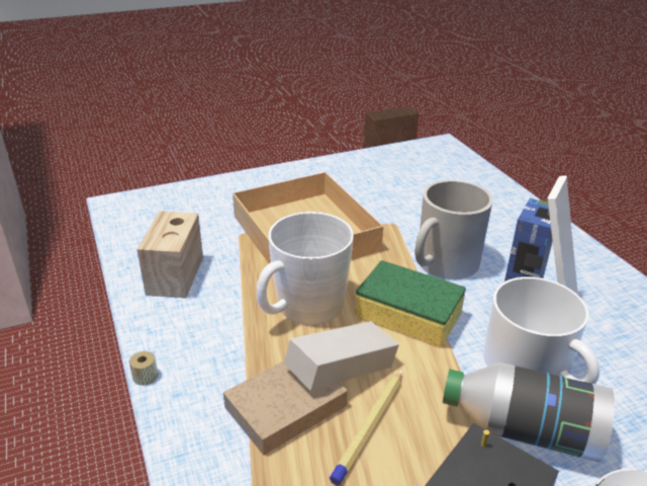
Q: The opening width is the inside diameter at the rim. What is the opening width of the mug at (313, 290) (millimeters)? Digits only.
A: 81
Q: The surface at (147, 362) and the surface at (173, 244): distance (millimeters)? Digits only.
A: 139
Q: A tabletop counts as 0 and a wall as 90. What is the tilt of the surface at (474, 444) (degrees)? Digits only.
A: 0
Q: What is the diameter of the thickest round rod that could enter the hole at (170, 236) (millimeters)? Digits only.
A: 18
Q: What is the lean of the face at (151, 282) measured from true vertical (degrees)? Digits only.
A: 0
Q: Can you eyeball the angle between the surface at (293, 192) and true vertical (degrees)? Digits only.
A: 0
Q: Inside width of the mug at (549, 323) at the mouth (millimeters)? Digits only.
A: 80
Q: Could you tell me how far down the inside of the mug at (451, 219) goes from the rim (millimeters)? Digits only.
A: 84
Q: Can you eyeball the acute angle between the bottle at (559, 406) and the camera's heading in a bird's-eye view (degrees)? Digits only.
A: 72
